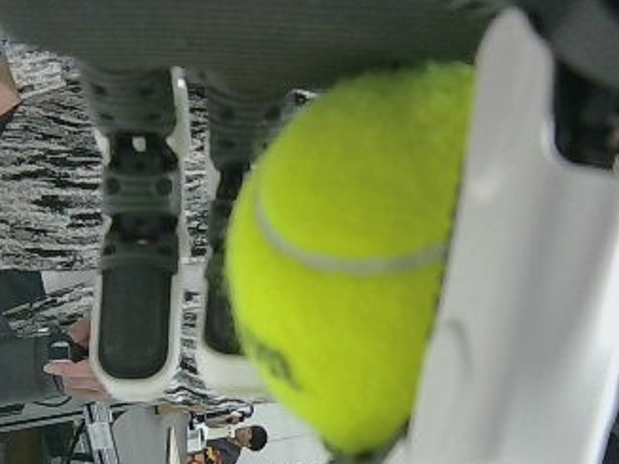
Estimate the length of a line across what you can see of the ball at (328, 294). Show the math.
Actual span ~ 4.1 cm
Edges: (307, 421), (367, 74)
Span in the image = sqrt((367 - 307)**2 + (421 - 74)**2) = 352 px
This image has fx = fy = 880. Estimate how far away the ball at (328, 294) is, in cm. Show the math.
Distance = focal length * actual span / span in the image = 880 * 4.1 / 352 = 10.2 cm
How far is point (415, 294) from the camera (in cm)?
9.5
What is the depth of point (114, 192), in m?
0.176
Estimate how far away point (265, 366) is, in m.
0.108
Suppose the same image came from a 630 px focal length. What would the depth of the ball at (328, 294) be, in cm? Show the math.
Distance = focal length * actual span / span in the image = 630 * 4.1 / 352 = 7.3 cm
